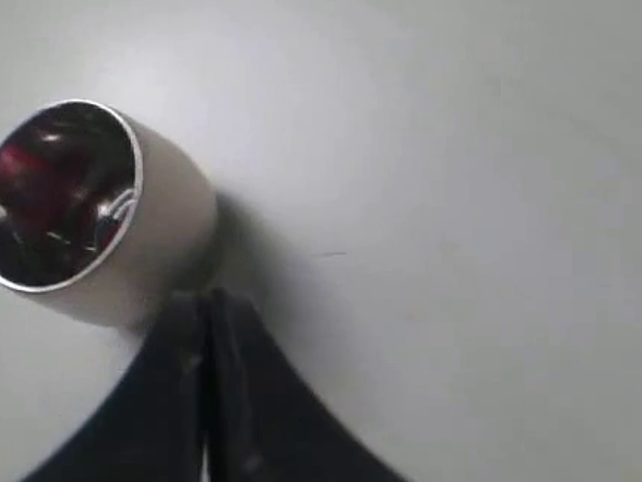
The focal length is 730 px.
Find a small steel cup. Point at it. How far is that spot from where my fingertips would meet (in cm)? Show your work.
Where the fingertips would meet: pixel (209, 343), depth ≈ 12.0 cm
Small steel cup: pixel (94, 213), depth ≈ 29.0 cm
Ahead = object depth - fingertip depth = 29.0 - 12.0 = 17.0 cm
Right of the fingertips ≈ -4.7 cm
Down from the fingertips ≈ -0.6 cm
Total distance = sqrt(ahead^2 + right^2 + down^2) = sqrt(17.0^2 + (-4.7)^2 + (-0.6)^2) = 17.6 cm
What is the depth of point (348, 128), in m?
0.288
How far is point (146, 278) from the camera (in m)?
0.242
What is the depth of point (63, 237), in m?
0.278
